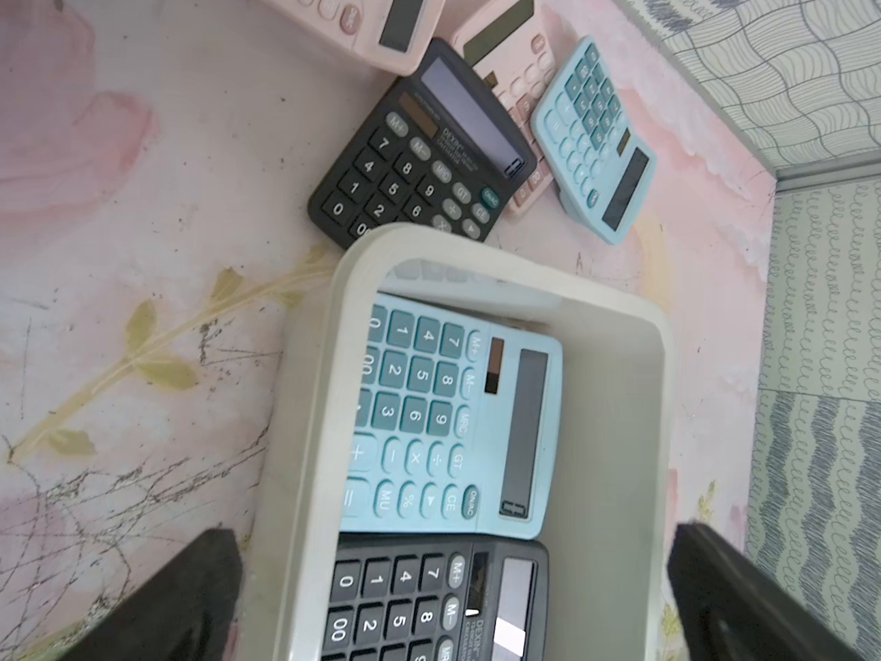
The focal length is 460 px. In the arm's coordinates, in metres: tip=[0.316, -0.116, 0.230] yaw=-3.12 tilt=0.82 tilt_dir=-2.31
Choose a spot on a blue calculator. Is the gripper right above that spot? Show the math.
Blue calculator: at (447, 418)
Spot straight below the gripper: (330, 475)
Offset right in the picture ≈ 0.101 m
Offset up in the picture ≈ -0.002 m
Picture right, in the arm's axes = (cos(yaw), sin(yaw)) = (cos(-3.12), sin(-3.12)) = (-1.000, -0.022)
Picture up, in the arm's axes = (-sin(yaw), cos(yaw)) = (0.022, -1.000)
Move = offset right · picture right + offset up · picture up = 0.101 · (-1.000, -0.022) + (-0.002) · (0.022, -1.000) = (-0.101, 0.000) m
Goal = tip + move = (0.316, -0.116) + (-0.101, 0.000) = (0.215, -0.116) m
Distance to move = √((-0.101)² + 0.000²) = 0.101 m
Lined up (within 0.02 m)? 0.101 ≥ 0.02, so no
